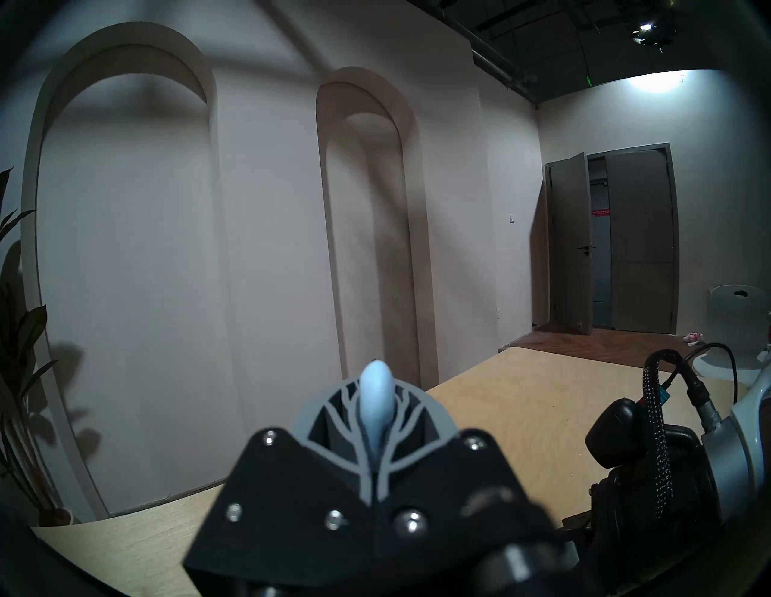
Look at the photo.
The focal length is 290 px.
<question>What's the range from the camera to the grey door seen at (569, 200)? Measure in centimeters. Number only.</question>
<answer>348.2</answer>
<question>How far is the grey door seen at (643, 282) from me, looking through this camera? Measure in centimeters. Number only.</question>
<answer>304.2</answer>
